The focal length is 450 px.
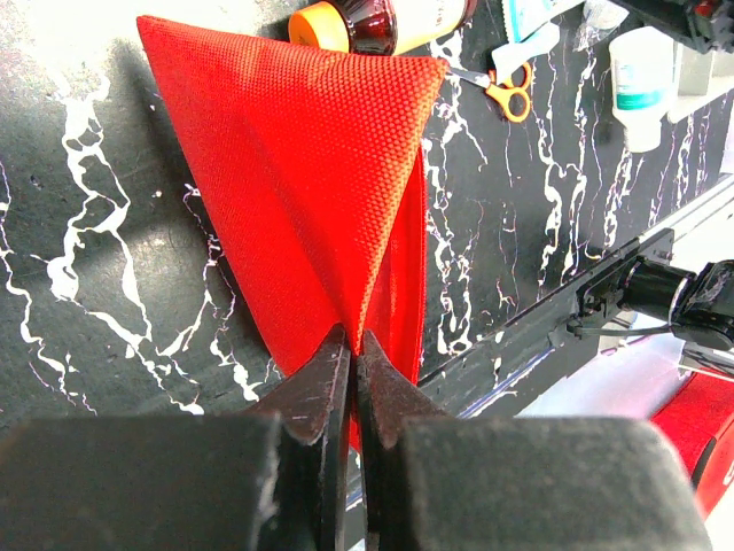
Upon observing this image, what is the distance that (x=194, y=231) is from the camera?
232mm

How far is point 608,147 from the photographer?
432mm

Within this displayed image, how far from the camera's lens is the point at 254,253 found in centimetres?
17.1

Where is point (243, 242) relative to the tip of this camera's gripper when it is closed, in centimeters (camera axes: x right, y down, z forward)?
(-4.2, -3.3, 2.3)

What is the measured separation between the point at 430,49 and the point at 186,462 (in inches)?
11.84

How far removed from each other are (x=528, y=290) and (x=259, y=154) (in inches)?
14.00

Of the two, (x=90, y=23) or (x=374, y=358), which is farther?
(x=90, y=23)

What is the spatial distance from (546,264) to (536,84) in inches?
6.57

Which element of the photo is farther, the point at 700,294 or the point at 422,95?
the point at 700,294

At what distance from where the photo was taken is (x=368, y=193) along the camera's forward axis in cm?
10.5

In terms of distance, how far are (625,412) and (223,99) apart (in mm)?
759

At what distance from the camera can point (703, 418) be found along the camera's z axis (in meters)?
0.729

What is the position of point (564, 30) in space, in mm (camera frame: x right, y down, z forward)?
(161, -194, 348)

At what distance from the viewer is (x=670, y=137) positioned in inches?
19.67

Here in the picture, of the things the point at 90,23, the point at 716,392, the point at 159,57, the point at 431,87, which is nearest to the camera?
the point at 431,87

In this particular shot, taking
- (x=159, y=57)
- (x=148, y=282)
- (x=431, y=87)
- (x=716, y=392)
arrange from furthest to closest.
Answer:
1. (x=716, y=392)
2. (x=148, y=282)
3. (x=159, y=57)
4. (x=431, y=87)

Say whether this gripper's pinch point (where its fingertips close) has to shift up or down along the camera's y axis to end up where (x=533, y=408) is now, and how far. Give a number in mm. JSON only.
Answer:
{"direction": "down", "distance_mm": 127}

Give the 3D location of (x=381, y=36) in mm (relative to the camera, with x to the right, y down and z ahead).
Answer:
(11, -117, 216)

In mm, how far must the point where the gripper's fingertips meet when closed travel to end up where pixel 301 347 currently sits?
35

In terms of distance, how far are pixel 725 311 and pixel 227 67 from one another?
1.633 ft

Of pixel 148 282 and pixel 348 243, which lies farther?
pixel 148 282

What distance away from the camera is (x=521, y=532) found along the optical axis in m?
0.029

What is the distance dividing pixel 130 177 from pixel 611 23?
38.6 centimetres

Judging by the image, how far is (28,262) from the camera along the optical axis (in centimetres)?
19.5

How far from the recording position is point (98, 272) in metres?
0.212

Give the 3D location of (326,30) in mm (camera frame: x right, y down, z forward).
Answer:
(-15, -113, 203)

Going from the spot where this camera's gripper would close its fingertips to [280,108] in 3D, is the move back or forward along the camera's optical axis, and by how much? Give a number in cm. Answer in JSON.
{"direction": "back", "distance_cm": 3.3}
